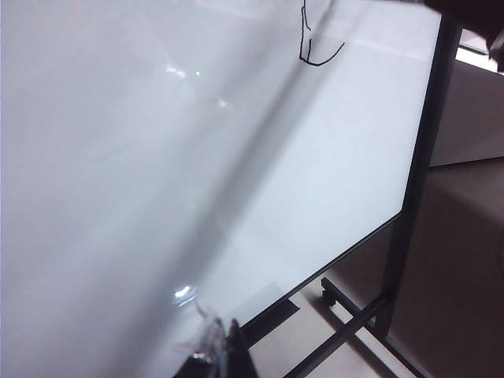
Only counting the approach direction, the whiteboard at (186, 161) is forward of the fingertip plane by 27.0 centimeters.
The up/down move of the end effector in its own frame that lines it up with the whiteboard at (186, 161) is 7.2 centimeters down.
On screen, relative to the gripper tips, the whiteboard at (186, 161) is higher.
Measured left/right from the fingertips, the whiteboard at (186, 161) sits 6.8 centimeters to the left.
